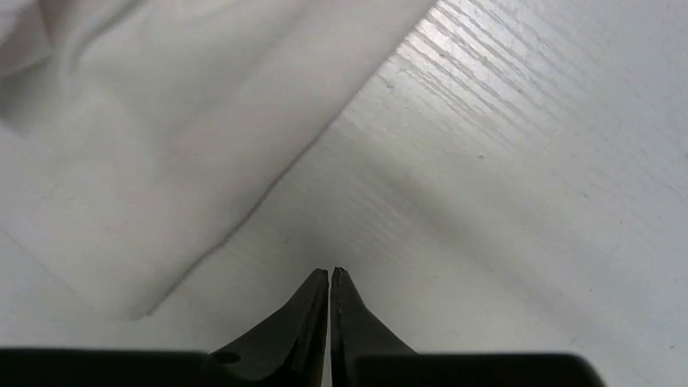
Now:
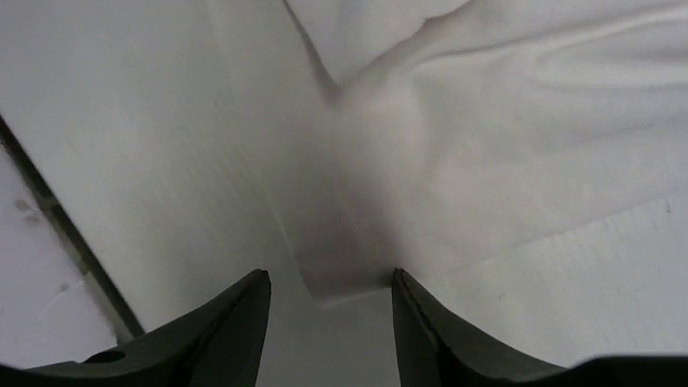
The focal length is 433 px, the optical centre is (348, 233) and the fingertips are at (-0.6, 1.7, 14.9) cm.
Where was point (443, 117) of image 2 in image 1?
[130, 96]
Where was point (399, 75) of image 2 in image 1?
[69, 76]
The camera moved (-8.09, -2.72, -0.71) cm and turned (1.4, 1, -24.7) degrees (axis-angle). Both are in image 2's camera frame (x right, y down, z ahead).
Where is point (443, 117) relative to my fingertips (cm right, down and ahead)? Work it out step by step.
Same point in image 1: (130, 96)
Lens distortion: small
With the camera's turn undone = (130, 96) rotated by (-1.4, -1, 24.7) degrees = (198, 27)
Disparity in x = 198 - 443 = -245 px
Pixels from centre = 198 - 348 = -150 px
Depth = (focal length * move right - pixels from centre * move ahead) / disparity = (433 * (-8.09) - (-150) * (-0.71)) / (-245) = (-3502.97 - 106.5) / (-245) = -3609.47 / (-245) = 14.7 cm
Right of the camera = (x - centre x) * depth / focal length = (443 - 348) * 14.7 / 433 = 3.2 cm
Down from the camera = (y - centre y) * depth / focal length = (117 - 233) * 14.7 / 433 = -3.9 cm
Offset = (right, down, depth) - fingertips = (3.2, -3.9, 14.7) - (-0.6, 1.7, 14.9) = (3.8, -5.6, -0.2) cm
If I closed now, would that point be between the fingertips? no
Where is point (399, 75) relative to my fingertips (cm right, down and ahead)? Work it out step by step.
Same point in image 1: (69, 76)
Lens distortion: small
With the camera's turn undone = (69, 76) rotated by (-1.4, -1, 24.7) degrees = (151, -17)
Disparity in x = 151 - 399 = -248 px
Pixels from centre = 151 - 348 = -197 px
Depth = (focal length * move right - pixels from centre * move ahead) / disparity = (433 * (-8.09) - (-197) * (-0.71)) / (-248) = (-3502.97 - 139.87) / (-248) = -3642.84 / (-248) = 14.7 cm
Right of the camera = (x - centre x) * depth / focal length = (399 - 348) * 14.7 / 433 = 1.7 cm
Down from the camera = (y - centre y) * depth / focal length = (75 - 233) * 14.7 / 433 = -5.4 cm
Offset = (right, down, depth) - fingertips = (1.7, -5.4, 14.7) - (-0.6, 1.7, 14.9) = (2.3, -7.1, -0.2) cm
If I closed now, would that point be between the fingertips? no
